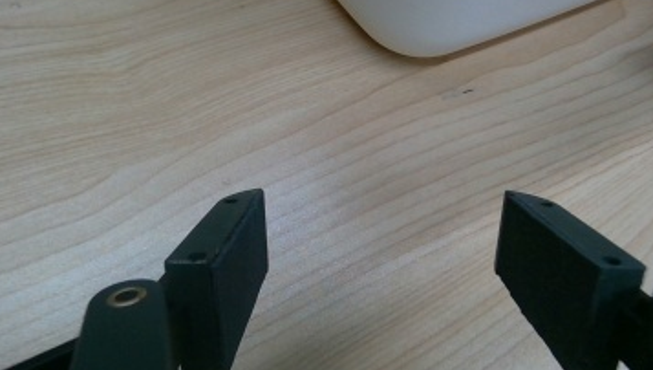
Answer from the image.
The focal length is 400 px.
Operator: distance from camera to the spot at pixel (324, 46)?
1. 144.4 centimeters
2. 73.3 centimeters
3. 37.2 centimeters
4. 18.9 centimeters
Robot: 4. 18.9 centimeters
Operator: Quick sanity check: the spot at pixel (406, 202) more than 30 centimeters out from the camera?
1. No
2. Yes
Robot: 1. No
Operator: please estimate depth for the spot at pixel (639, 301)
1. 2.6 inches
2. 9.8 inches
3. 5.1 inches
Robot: 1. 2.6 inches
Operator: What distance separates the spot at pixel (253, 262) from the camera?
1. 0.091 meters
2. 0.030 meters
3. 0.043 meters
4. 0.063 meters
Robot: 1. 0.091 meters
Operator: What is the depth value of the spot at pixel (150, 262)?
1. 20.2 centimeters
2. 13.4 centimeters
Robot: 2. 13.4 centimeters
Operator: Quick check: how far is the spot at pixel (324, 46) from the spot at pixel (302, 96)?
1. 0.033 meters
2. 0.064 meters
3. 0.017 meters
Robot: 1. 0.033 meters
